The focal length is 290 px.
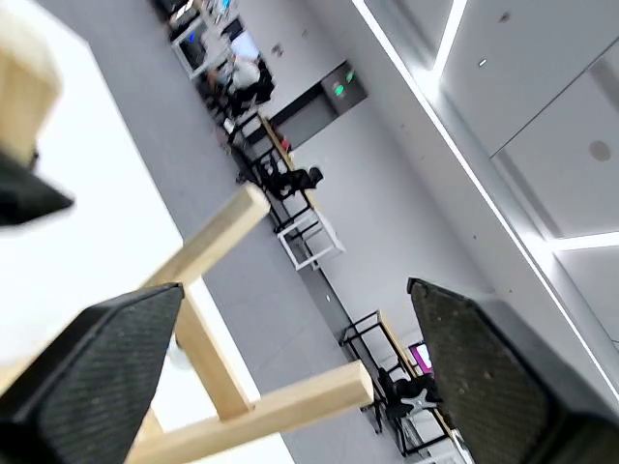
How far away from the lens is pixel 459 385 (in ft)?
0.241

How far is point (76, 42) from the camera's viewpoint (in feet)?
1.698

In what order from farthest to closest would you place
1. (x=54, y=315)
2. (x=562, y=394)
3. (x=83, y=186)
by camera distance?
(x=83, y=186), (x=54, y=315), (x=562, y=394)

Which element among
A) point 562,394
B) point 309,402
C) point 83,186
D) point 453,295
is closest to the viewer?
point 562,394

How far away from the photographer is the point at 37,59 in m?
0.071

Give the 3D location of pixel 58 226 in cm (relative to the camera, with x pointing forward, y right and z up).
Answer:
(31.1, -26.0, 3.4)

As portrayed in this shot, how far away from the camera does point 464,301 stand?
7.0 cm

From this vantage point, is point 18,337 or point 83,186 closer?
point 18,337

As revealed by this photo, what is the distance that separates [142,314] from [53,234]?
0.317m

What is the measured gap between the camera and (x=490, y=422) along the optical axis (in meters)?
0.062

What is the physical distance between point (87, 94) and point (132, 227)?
25.5 centimetres

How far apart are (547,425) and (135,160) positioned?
1.892 feet

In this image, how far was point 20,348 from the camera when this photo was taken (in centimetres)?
22.8

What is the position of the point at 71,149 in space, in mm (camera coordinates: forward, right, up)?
(381, -302, 142)

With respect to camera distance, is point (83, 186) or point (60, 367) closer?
point (60, 367)

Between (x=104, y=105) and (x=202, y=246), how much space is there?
1.554ft

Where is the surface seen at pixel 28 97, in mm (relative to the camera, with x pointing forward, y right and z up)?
(68, -65, 38)

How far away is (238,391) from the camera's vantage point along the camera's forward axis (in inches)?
7.53

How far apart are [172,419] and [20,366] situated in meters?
0.146

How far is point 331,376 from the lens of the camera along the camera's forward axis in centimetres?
19.8

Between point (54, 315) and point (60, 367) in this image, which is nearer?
point (60, 367)

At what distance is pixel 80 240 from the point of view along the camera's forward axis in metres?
0.326

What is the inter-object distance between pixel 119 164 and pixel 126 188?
46 millimetres
